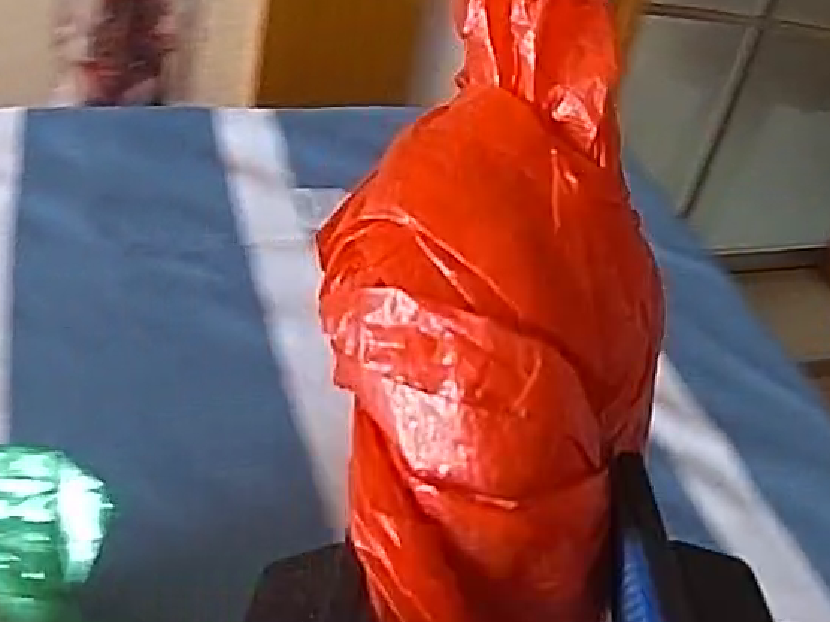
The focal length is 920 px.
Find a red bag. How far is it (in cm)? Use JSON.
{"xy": [491, 287], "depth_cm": 10.1}
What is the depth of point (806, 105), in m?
1.65
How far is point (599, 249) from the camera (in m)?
0.11
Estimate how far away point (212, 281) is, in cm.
35.7
